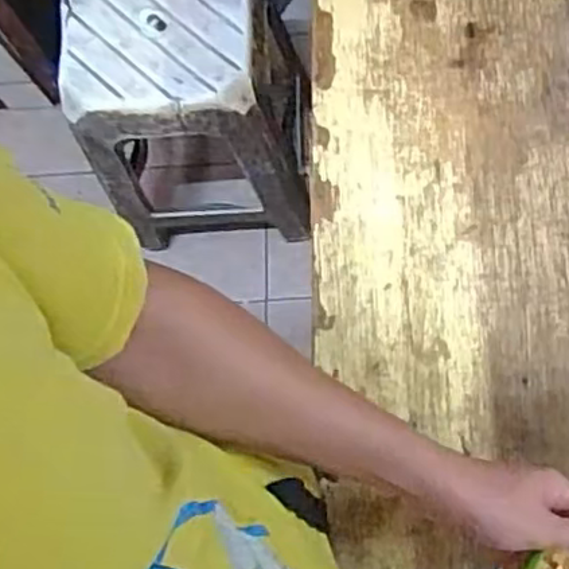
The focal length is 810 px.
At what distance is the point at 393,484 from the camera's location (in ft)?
1.803

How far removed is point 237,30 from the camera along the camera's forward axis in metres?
1.262

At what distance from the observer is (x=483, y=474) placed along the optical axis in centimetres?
54.4

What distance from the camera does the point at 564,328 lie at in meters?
0.739

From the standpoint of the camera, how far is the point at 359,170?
82.4cm

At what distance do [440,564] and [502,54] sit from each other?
0.516 metres

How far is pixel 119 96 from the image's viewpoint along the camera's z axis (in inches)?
48.85

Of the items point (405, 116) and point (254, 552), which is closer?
point (254, 552)

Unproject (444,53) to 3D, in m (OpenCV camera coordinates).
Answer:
(0.171, -0.247, 0.850)

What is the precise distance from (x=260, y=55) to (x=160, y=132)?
199 mm

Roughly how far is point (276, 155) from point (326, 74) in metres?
0.488

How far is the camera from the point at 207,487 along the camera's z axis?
42.4 cm

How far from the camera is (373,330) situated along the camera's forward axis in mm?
764

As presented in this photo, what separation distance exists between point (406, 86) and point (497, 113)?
99 millimetres

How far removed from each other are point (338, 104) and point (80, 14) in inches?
25.29

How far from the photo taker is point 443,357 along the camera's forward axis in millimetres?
747

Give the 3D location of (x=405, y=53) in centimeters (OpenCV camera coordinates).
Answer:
(13.0, -24.8, 85.8)

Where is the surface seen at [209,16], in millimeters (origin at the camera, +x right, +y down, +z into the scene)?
(-112, -412, 1272)

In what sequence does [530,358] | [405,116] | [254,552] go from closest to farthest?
1. [254,552]
2. [530,358]
3. [405,116]

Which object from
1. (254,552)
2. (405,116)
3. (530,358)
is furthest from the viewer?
(405,116)

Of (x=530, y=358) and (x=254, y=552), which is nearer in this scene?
(x=254, y=552)

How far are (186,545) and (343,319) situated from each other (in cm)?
42.2
